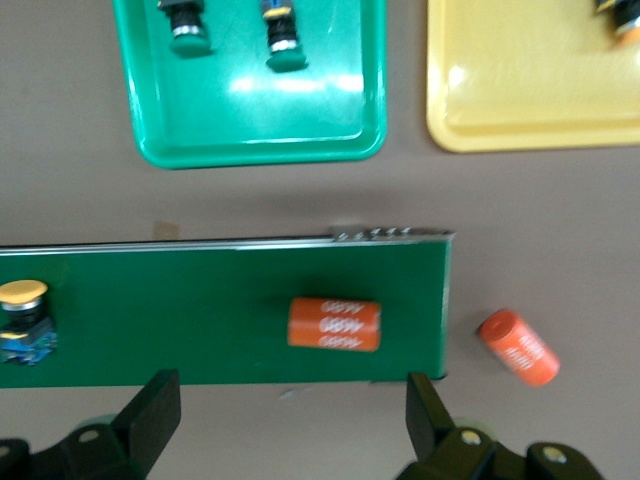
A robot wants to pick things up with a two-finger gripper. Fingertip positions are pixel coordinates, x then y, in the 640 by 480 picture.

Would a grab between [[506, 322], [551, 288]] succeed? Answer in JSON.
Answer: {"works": false, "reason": "finger_hits_object"}

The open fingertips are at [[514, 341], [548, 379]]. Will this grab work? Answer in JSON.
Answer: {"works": false, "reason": "finger_hits_object"}

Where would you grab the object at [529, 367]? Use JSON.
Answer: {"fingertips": [[493, 362], [540, 326]]}

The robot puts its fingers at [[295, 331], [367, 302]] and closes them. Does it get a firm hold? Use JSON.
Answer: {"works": false, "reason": "too_narrow"}

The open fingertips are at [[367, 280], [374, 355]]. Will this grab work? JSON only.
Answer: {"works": true}

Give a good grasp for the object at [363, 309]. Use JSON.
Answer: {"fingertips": [[325, 352], [337, 280]]}

